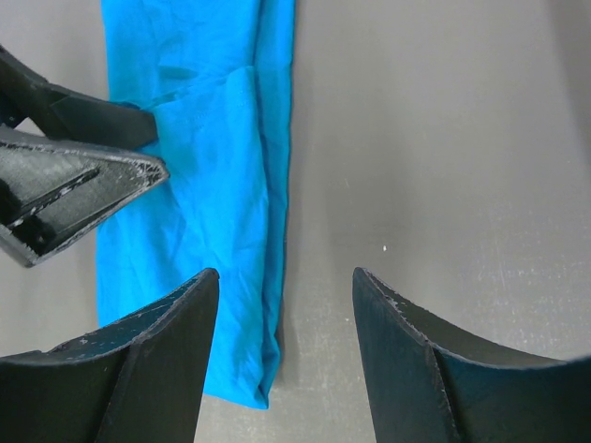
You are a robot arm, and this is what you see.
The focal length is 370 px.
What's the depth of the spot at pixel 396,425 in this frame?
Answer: 8.9 cm
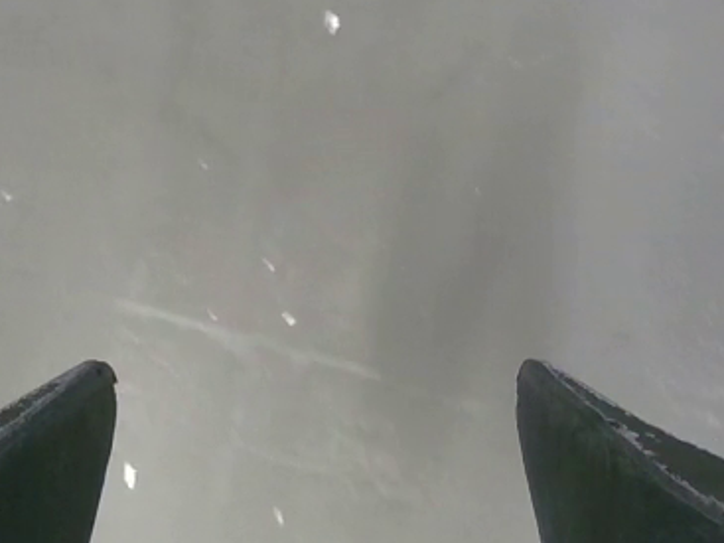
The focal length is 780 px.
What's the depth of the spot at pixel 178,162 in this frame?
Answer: 29.1 cm
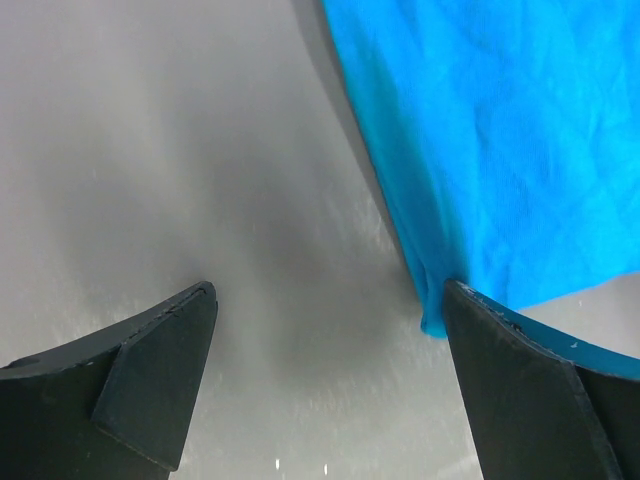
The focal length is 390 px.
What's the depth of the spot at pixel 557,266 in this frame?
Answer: 14.4 cm
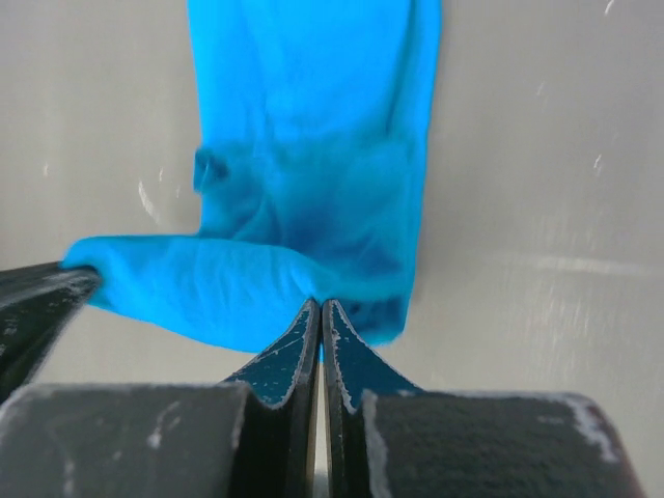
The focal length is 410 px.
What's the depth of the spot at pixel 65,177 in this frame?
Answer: 36.3 cm
